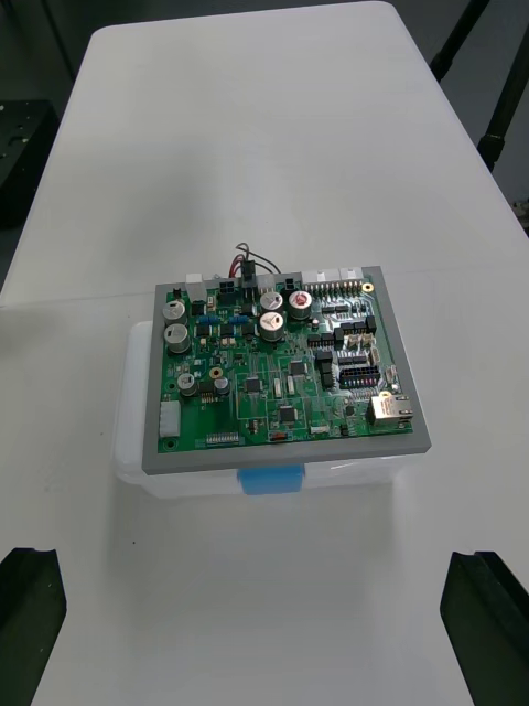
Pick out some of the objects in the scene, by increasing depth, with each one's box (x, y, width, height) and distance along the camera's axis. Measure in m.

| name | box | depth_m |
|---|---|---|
| gray rectangular tray | [142, 267, 289, 208] | 0.284 |
| green circuit board | [158, 277, 254, 176] | 0.311 |

